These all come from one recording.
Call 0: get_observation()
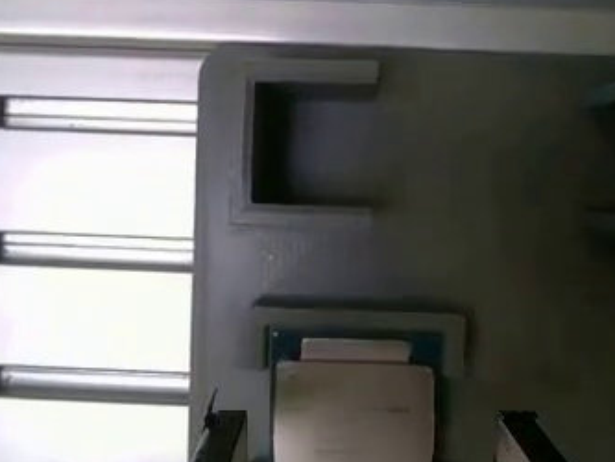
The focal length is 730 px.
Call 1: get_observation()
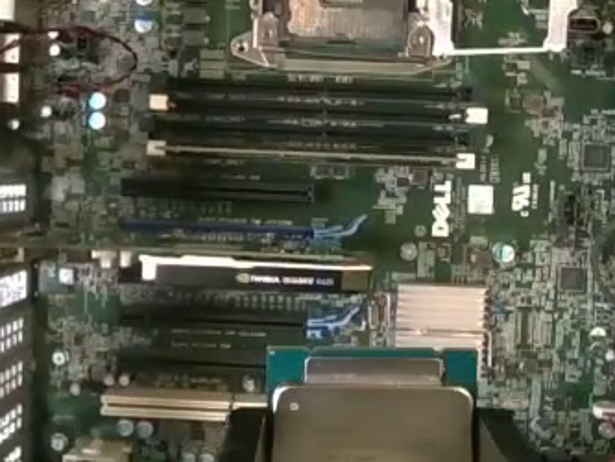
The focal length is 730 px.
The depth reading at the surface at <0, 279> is 320 millimetres.
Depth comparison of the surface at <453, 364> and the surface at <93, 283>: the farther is the surface at <93, 283>.
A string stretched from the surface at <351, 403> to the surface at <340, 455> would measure 12 millimetres.
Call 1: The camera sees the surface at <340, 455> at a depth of 157 millimetres.
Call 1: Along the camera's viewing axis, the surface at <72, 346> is 355 millimetres out.
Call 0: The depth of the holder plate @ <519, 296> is 205 millimetres.
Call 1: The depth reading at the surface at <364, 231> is 347 millimetres.
